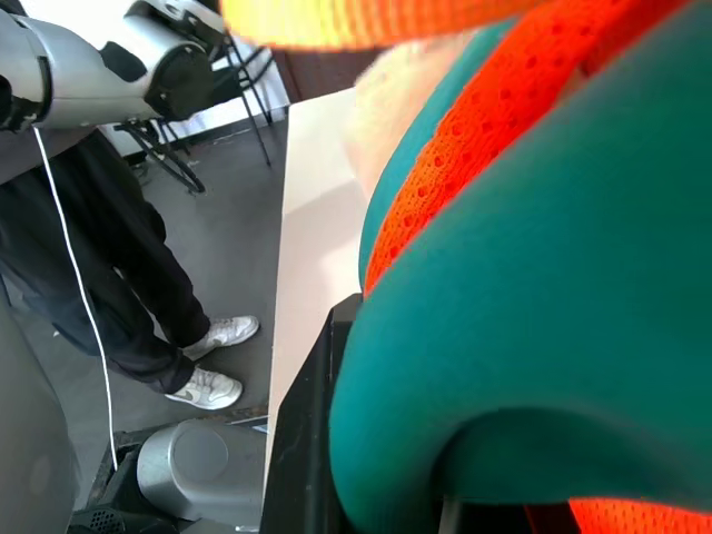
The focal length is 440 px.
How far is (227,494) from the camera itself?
0.395 m

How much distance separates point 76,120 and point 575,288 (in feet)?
1.152

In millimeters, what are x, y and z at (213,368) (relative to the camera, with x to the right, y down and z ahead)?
(-417, 309, 1333)

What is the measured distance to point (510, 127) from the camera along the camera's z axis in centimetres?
6.0

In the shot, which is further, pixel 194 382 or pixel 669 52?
pixel 194 382

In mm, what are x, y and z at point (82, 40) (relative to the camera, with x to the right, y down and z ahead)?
(-185, -157, 301)

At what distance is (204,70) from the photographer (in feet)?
1.151

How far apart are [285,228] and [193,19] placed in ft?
0.671

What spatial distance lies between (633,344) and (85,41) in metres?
0.370

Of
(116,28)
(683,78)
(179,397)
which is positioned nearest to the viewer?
(683,78)

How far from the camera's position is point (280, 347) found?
0.360m

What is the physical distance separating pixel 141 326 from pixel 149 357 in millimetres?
97

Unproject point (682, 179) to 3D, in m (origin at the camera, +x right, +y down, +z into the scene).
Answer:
(0.038, -0.010, 0.050)

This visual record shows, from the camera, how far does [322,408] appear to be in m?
0.063

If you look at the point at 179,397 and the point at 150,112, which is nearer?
the point at 150,112

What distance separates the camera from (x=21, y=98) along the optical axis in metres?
0.269

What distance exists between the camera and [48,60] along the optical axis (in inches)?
10.86

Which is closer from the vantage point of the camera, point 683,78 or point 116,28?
point 683,78

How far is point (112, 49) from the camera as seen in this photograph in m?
0.308

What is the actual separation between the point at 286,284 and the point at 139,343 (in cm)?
82.9

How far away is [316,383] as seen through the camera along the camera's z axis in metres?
0.068

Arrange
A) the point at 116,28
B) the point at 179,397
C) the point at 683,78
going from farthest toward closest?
1. the point at 179,397
2. the point at 116,28
3. the point at 683,78

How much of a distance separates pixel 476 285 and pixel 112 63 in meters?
0.347
